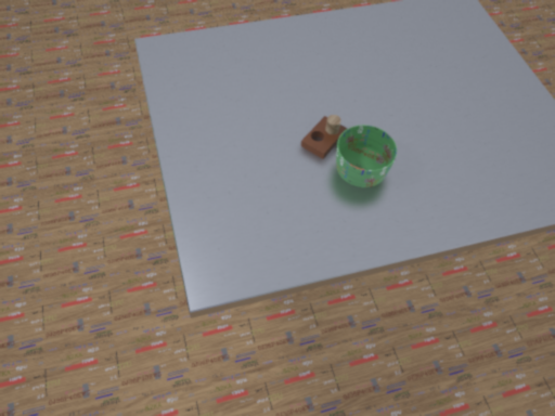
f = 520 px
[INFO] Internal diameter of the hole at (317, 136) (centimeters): 2.9cm
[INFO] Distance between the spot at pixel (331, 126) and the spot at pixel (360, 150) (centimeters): 8.1cm
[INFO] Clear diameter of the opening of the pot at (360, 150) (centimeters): 11.3cm
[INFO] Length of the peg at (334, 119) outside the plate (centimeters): 3.0cm
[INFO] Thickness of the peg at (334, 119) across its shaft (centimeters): 2.9cm
